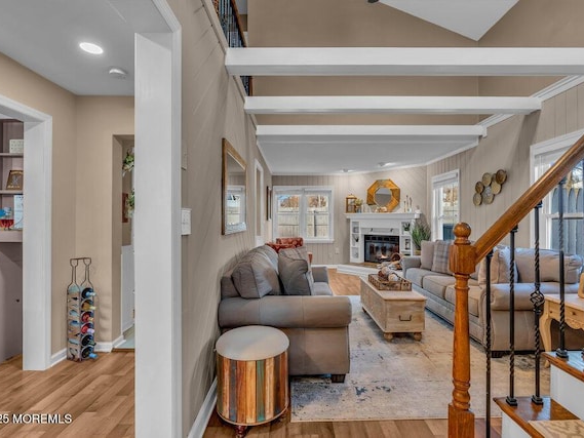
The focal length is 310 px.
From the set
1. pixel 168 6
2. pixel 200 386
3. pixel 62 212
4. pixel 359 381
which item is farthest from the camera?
pixel 62 212

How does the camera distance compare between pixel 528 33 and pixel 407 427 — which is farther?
pixel 528 33

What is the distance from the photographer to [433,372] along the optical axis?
2.51 m

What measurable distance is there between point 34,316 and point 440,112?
450cm

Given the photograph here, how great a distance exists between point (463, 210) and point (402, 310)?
291 cm

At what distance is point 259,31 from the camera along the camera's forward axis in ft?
14.3

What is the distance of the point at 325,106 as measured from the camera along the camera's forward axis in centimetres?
342

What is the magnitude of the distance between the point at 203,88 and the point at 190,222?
889mm

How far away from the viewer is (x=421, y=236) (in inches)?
247

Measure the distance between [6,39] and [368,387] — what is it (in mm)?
3505

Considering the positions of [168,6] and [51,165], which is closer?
[168,6]

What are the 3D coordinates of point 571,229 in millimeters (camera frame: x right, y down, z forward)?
(3017, 111, 3237)

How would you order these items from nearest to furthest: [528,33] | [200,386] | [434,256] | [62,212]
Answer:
1. [200,386]
2. [62,212]
3. [528,33]
4. [434,256]

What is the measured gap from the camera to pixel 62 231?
2.85 metres

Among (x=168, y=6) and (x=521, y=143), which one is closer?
(x=168, y=6)

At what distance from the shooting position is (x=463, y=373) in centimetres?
139

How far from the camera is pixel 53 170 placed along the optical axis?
2.75m

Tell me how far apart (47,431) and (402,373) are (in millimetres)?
2472

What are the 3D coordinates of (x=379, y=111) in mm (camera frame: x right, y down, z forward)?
(994, -1222, 3452)

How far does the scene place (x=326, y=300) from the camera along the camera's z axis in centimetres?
228

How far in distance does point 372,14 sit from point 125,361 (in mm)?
5138

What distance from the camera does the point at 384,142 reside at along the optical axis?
4.68m

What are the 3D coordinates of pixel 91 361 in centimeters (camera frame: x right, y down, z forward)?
(-181, 130, 283)
